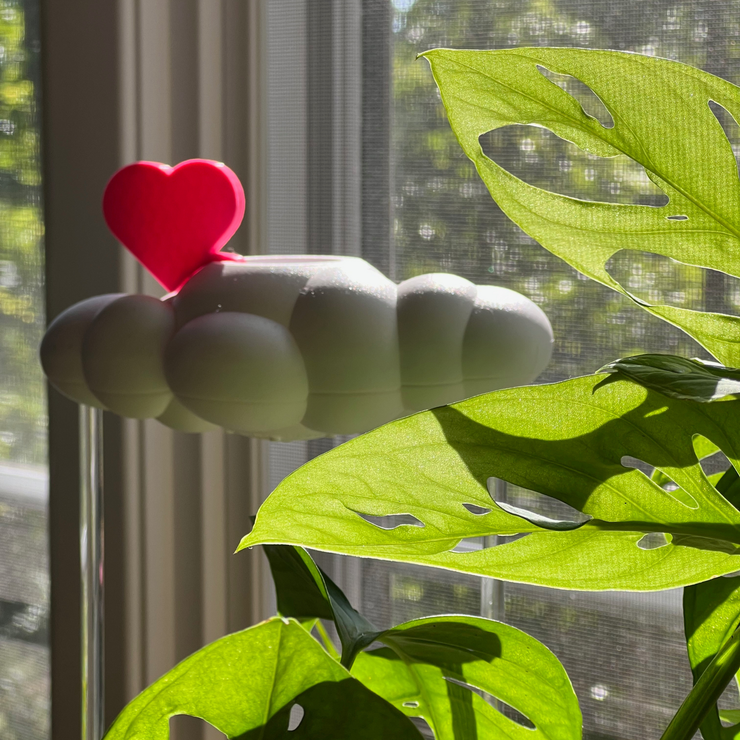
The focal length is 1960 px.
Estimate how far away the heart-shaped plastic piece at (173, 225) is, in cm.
41.1
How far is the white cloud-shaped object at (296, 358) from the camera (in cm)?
38.7
